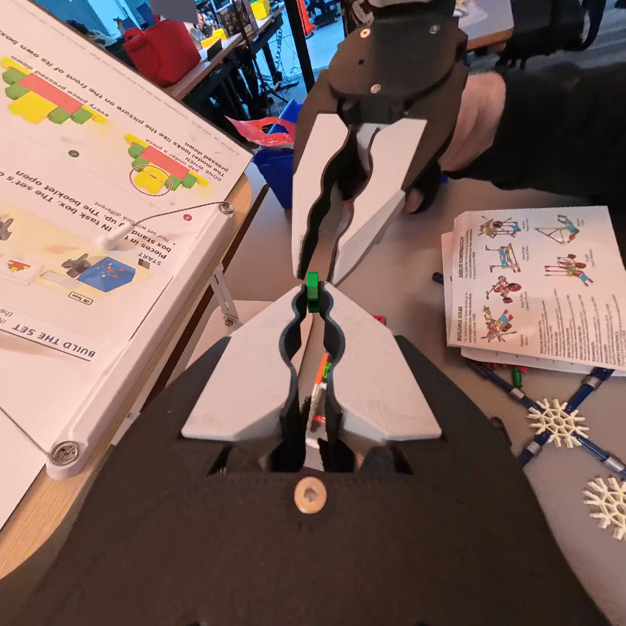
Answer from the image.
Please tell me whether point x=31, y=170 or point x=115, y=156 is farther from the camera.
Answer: Point x=115, y=156.
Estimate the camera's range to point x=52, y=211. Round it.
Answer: 18 cm.
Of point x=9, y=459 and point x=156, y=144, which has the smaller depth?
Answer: Point x=9, y=459.
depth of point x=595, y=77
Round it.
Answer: 21 cm.
